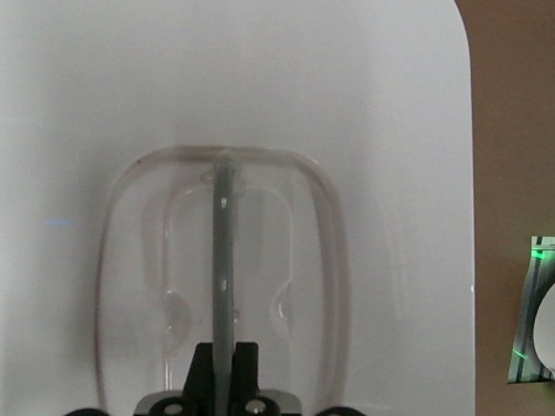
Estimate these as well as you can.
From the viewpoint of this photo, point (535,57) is 54 cm away.
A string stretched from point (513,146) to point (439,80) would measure 42 cm.
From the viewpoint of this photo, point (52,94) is 16 cm away.
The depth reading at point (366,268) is 20 cm.
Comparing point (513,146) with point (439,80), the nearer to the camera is point (439,80).
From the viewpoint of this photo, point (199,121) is 18 cm away.
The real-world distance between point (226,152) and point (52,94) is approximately 7 cm.
